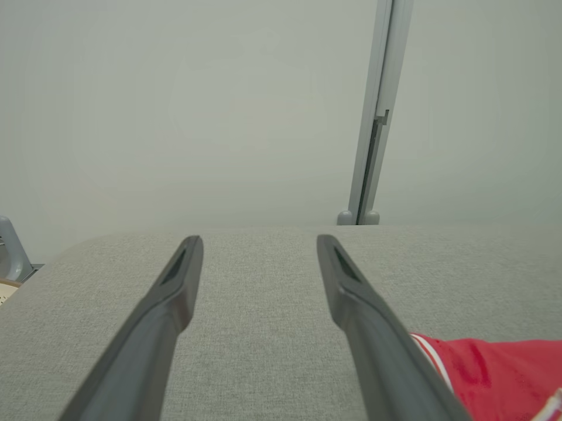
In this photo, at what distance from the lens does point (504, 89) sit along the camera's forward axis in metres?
0.685

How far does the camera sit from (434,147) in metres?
0.737

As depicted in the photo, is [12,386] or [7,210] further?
[7,210]

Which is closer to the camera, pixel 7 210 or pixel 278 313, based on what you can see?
pixel 278 313

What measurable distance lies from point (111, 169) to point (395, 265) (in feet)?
2.263

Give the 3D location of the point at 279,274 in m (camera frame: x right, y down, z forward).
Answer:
(-0.002, 0.077, 0.339)

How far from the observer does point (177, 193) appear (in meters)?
0.747

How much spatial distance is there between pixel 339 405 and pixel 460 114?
735 mm

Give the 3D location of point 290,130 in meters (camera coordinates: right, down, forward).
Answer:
(0.023, -0.193, 0.701)

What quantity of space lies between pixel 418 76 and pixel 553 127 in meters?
0.390

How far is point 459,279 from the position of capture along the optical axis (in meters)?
0.332

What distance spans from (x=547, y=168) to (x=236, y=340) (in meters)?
0.949

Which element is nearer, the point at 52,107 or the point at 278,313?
the point at 278,313

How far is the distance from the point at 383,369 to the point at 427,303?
0.900ft

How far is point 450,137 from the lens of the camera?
729mm

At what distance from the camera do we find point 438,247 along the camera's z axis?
0.404 meters

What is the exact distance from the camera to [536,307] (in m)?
0.291

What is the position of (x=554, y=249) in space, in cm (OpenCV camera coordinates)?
(38.9, 5.5, 40.8)

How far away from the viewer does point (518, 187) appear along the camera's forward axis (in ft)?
2.623

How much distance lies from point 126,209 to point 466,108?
894mm

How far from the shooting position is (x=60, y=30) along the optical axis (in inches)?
22.45

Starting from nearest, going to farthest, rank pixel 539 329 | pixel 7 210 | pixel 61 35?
pixel 539 329 → pixel 61 35 → pixel 7 210

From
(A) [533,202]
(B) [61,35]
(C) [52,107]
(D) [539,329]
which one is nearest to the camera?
(D) [539,329]
